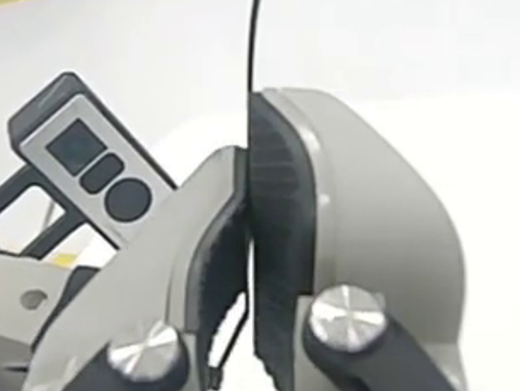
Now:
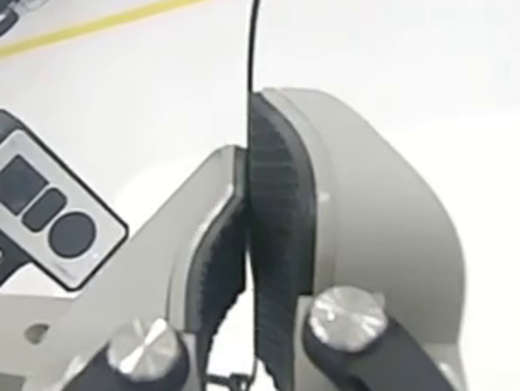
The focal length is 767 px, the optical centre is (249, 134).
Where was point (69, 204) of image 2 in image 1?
[125, 169]
